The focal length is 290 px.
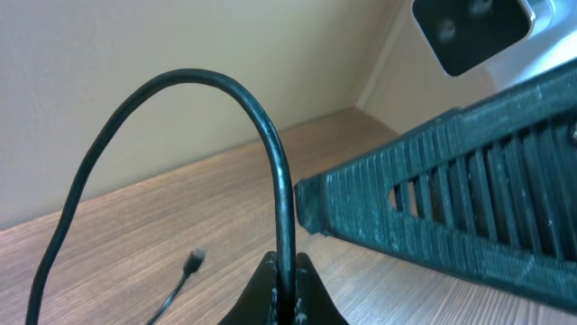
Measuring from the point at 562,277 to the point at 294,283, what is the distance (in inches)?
2.30

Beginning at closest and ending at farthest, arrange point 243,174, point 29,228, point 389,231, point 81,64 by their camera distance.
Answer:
point 389,231 → point 81,64 → point 29,228 → point 243,174

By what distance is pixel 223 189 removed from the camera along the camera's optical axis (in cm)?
57.2

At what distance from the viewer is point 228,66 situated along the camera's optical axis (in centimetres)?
52.3

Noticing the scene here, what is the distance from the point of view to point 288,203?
87 mm

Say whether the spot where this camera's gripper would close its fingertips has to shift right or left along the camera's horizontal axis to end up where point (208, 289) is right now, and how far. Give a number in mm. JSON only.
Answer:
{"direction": "left", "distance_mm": 115}

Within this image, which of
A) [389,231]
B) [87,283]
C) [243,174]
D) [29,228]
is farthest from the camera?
[243,174]

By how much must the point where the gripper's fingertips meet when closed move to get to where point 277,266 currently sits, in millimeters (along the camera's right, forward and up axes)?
(-2, -15, 5)

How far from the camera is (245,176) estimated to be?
0.613 m

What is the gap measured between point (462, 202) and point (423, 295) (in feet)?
1.717

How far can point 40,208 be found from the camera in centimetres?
43.7

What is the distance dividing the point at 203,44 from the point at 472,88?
0.676 metres

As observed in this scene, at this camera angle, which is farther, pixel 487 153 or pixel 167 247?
pixel 167 247

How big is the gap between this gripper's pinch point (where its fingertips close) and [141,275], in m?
0.399

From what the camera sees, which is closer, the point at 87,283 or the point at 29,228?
the point at 87,283

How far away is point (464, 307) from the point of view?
506mm

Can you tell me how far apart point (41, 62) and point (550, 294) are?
0.457 meters

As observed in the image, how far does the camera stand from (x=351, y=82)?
87.5cm

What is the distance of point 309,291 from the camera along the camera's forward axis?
2.63 inches

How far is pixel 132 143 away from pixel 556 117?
0.526m

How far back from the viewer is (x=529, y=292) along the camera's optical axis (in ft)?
0.205

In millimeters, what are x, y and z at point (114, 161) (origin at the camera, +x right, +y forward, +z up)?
(-287, 478, 3)

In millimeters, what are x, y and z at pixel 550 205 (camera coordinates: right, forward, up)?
(61, 67, -10)

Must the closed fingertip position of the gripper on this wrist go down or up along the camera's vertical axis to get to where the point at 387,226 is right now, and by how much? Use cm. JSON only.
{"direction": "up", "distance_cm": 1.9}

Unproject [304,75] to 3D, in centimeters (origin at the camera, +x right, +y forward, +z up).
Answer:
(3.6, 69.3, 20.8)

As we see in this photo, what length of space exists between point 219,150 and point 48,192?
30.9 centimetres

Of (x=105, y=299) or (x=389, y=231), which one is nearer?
(x=389, y=231)
